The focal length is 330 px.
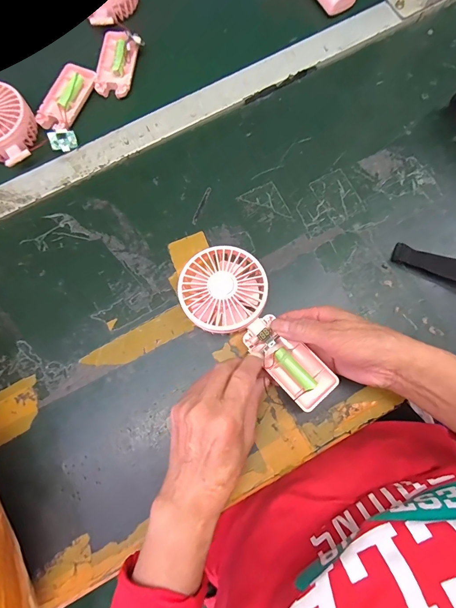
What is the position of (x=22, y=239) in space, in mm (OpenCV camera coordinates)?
(-240, -75, 387)

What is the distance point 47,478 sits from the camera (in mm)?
330

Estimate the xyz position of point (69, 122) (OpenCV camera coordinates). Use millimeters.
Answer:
(-197, -226, 411)

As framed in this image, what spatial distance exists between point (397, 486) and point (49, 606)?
33.1cm

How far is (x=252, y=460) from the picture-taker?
330 millimetres

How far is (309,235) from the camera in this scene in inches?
15.03

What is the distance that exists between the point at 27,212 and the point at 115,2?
300mm

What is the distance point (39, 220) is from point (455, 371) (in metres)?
0.46

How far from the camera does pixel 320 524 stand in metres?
0.29

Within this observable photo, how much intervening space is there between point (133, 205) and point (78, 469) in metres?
0.29

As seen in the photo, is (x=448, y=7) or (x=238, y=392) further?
(x=448, y=7)

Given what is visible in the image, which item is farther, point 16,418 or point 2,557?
point 16,418

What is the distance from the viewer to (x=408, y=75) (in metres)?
0.43

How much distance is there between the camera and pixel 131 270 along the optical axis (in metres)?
0.38

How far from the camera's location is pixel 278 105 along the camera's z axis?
0.42 meters

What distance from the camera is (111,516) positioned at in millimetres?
319

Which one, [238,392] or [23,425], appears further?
[23,425]

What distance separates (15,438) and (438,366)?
40.5 centimetres

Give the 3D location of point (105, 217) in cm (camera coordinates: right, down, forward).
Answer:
(-14.6, -10.3, 39.3)

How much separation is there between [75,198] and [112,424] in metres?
0.27

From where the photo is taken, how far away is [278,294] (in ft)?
1.20

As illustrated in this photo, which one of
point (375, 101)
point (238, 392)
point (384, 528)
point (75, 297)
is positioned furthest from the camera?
point (375, 101)

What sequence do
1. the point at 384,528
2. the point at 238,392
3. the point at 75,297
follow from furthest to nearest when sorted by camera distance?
the point at 75,297 → the point at 238,392 → the point at 384,528
